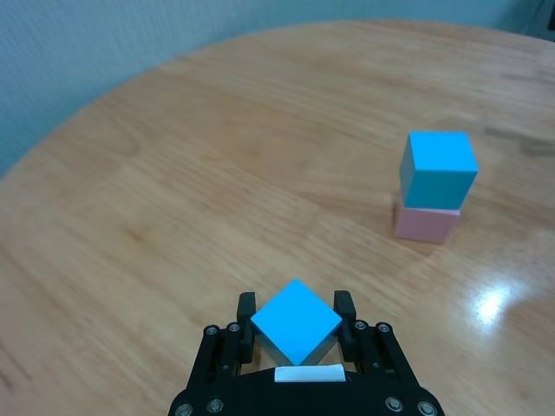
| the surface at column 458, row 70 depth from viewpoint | 32.3 centimeters |
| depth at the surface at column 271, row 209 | 24.0 centimeters |
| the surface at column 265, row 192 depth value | 25.0 centimeters |
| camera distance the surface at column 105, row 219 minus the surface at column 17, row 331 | 4.9 centimeters |
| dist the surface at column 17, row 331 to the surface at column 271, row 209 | 17.1 centimeters |
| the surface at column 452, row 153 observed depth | 17.3 centimeters |
